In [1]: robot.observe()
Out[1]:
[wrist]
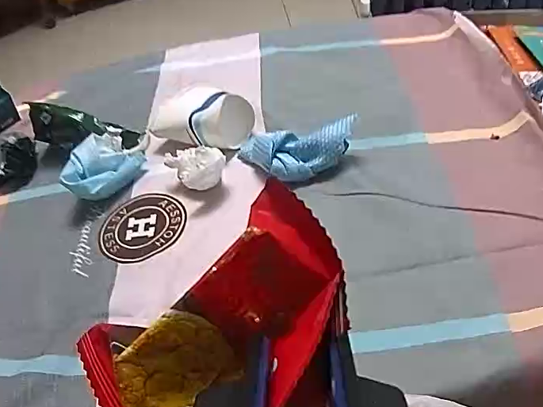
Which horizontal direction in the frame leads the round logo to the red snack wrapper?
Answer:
Right.
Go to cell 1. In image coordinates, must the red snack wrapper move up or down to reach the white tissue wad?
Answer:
Up.
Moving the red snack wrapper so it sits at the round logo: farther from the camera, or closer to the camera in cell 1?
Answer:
Farther.
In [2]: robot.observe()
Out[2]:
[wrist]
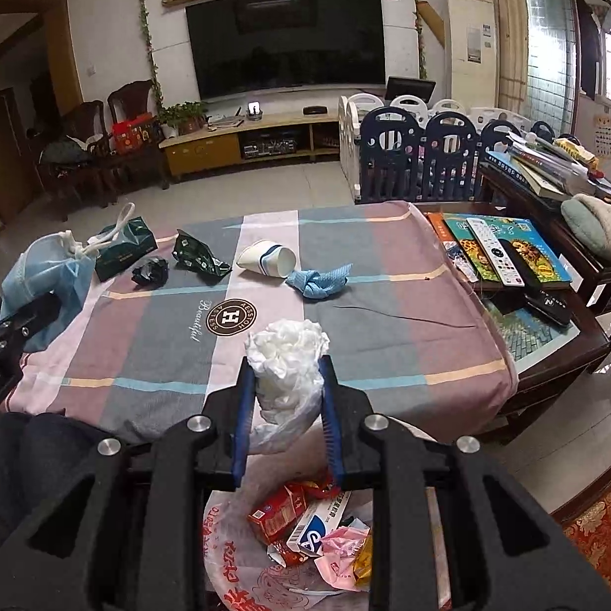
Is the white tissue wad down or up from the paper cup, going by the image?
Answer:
Down.
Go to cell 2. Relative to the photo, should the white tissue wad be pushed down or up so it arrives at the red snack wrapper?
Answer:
Down.
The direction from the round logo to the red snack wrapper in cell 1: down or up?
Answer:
Down.
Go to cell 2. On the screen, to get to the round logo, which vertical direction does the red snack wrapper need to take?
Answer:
Up.
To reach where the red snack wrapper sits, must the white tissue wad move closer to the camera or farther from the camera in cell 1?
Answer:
Closer.
